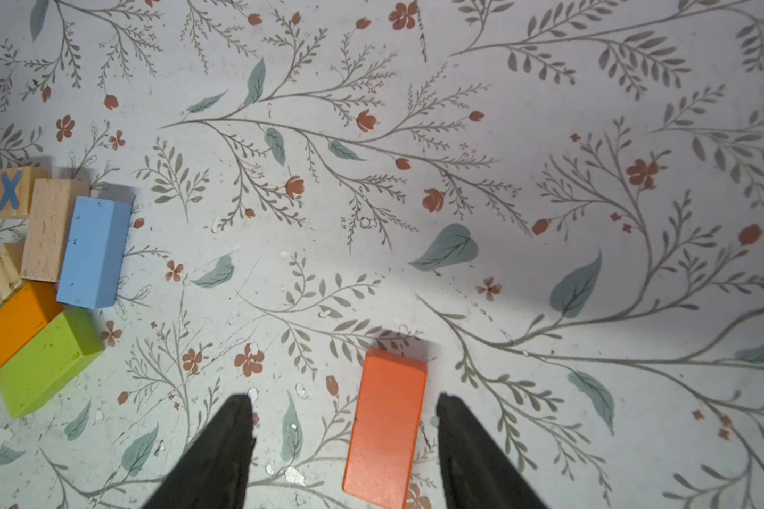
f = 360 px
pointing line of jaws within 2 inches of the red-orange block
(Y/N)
N
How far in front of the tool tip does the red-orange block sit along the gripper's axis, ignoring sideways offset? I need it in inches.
Around 1.7 inches forward.
